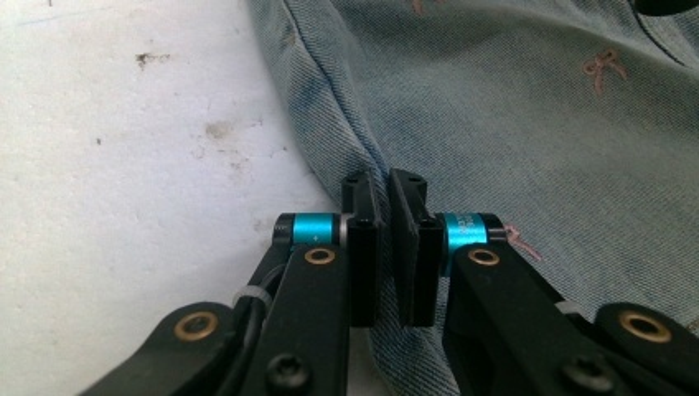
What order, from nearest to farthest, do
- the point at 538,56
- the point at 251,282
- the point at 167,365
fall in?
the point at 167,365 → the point at 251,282 → the point at 538,56

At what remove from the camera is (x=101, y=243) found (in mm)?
105

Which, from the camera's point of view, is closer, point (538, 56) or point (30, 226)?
point (30, 226)

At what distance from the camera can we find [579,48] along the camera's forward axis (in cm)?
16.9

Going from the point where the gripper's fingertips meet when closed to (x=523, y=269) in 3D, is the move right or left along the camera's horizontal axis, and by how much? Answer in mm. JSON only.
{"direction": "right", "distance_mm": 23}

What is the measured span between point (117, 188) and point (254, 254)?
51 mm

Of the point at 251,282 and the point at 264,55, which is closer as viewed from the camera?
the point at 251,282

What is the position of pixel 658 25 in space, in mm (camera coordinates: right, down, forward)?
(161, -90, 186)

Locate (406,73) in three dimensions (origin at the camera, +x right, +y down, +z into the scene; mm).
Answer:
(24, -53, 154)

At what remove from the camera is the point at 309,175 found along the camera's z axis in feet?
0.395

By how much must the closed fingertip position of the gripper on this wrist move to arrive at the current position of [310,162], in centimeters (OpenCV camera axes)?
(-2.3, -1.9, 0.6)

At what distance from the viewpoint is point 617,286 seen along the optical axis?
104 mm

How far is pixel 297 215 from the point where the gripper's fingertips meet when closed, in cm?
3.7

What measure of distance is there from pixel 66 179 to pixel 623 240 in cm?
18.0

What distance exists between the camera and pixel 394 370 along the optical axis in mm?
84

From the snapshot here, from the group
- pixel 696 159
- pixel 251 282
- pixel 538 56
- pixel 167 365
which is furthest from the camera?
pixel 538 56

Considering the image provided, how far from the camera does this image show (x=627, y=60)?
167 mm

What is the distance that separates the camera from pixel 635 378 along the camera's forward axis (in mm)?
48

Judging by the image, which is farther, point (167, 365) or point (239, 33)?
point (239, 33)

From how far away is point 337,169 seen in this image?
0.348 ft

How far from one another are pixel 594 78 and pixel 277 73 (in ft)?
0.470

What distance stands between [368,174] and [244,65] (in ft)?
0.279

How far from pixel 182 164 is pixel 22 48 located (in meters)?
0.090

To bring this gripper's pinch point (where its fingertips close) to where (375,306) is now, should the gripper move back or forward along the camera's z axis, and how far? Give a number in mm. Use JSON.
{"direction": "back", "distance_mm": 30}

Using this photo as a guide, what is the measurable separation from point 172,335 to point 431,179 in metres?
0.088

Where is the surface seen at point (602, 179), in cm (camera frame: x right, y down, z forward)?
(9.3, -0.7, 13.0)

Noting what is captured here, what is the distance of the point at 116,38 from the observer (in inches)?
5.92
